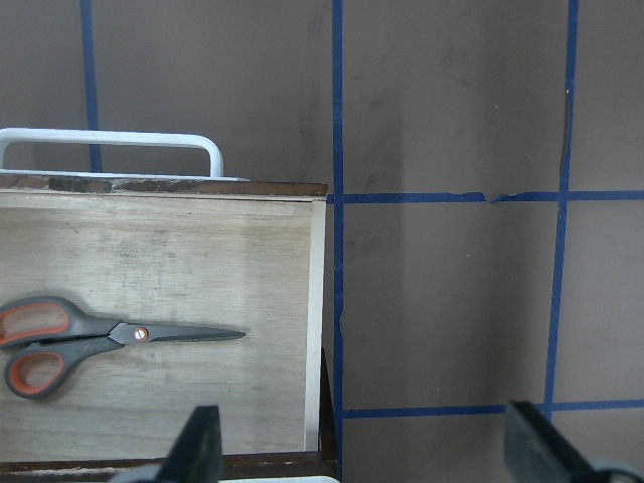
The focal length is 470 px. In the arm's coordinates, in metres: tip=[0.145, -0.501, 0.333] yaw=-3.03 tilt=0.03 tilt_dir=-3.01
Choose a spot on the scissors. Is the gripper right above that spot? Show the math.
Scissors: at (63, 336)
Going straight down, the gripper lands at: (325, 267)
Offset right in the picture ~ -0.209 m
Offset up in the picture ~ -0.029 m
Picture right, in the arm's axes = (cos(yaw), sin(yaw)) = (cos(-3.03), sin(-3.03)) = (-0.994, -0.111)
Picture up, in the arm's axes = (-sin(yaw), cos(yaw)) = (0.111, -0.994)
Move = offset right * picture right + offset up * picture up = -0.209 * (-0.994, -0.111) + (-0.029) * (0.111, -0.994) = (0.205, 0.052) m
New position = tip + move = (0.145, -0.501) + (0.205, 0.052) = (0.350, -0.449) m
Distance to move = sqrt(0.205**2 + 0.052**2) = 0.211 m
Lined up (within 0.02 m)? 0.211 >= 0.02, so no
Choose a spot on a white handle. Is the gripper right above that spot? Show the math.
White handle: at (10, 135)
Going straight down, the gripper lands at: (325, 267)
Offset right in the picture ~ -0.225 m
Offset up in the picture ~ 0.123 m
Picture right, in the arm's axes = (cos(yaw), sin(yaw)) = (cos(-3.03), sin(-3.03)) = (-0.994, -0.111)
Picture up, in the arm's axes = (-sin(yaw), cos(yaw)) = (0.111, -0.994)
Move = offset right * picture right + offset up * picture up = -0.225 * (-0.994, -0.111) + 0.123 * (0.111, -0.994) = (0.237, -0.097) m
New position = tip + move = (0.145, -0.501) + (0.237, -0.097) = (0.382, -0.598) m
Distance to move = sqrt(0.237**2 + (-0.097)**2) = 0.256 m
Lined up (within 0.02 m)? 0.256 >= 0.02, so no
